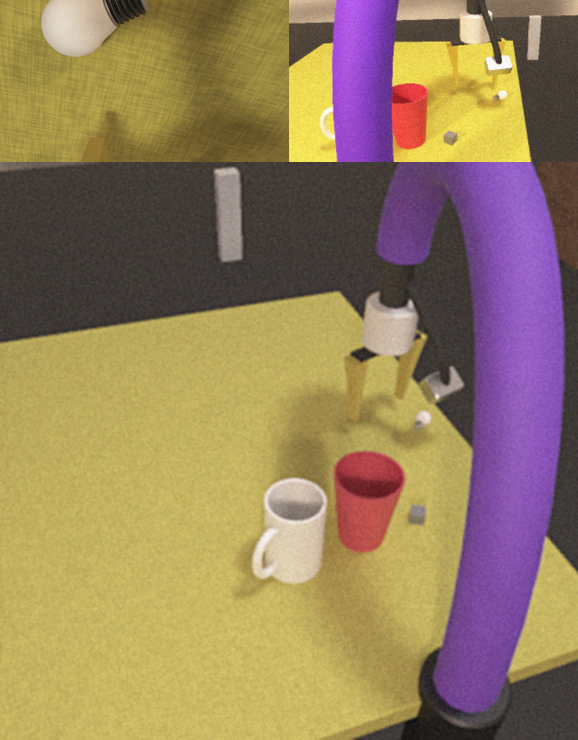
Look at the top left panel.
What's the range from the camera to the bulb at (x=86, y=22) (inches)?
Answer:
~2.9 inches
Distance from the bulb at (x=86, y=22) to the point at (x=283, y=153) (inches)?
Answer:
~5.1 inches
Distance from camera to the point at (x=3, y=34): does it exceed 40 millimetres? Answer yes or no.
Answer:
Yes
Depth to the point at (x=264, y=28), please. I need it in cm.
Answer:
~9.5 centimetres
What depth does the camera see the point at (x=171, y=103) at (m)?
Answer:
~0.116 metres
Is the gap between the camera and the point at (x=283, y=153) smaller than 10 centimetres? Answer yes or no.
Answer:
No
